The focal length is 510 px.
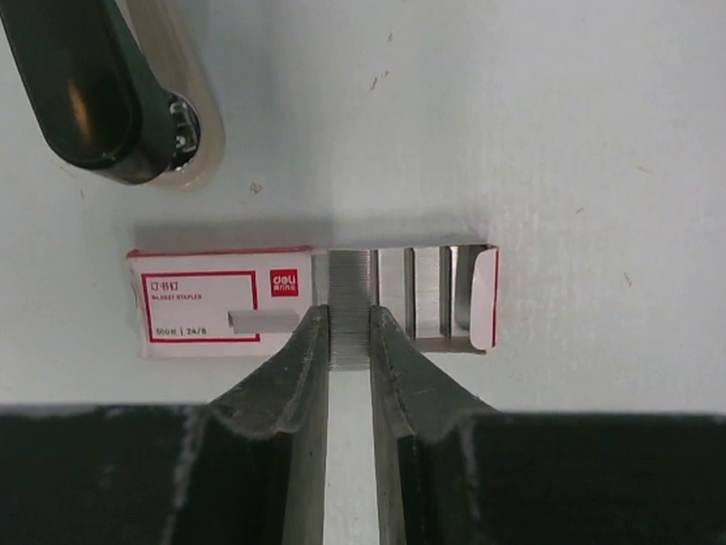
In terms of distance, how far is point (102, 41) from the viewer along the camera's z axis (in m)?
0.124

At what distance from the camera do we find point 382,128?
0.586ft

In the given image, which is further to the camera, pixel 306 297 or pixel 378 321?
pixel 306 297

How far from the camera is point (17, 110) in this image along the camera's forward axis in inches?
7.18

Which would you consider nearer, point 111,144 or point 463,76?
point 111,144

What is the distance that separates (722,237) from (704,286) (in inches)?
0.73

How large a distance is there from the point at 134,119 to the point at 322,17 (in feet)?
0.267

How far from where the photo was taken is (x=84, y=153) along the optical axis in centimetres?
12.3

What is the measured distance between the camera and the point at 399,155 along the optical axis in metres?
0.180

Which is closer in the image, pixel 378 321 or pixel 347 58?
pixel 378 321

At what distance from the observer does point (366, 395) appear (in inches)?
7.87

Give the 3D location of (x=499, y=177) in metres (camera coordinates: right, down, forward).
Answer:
(0.049, -0.034, 0.181)

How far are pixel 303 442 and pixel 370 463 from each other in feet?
0.491

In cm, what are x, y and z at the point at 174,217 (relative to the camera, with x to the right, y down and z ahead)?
(-6.9, -2.0, 18.6)

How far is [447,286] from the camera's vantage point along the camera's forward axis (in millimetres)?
183

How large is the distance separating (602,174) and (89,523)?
0.188 meters

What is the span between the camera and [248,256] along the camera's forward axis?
7.01 inches
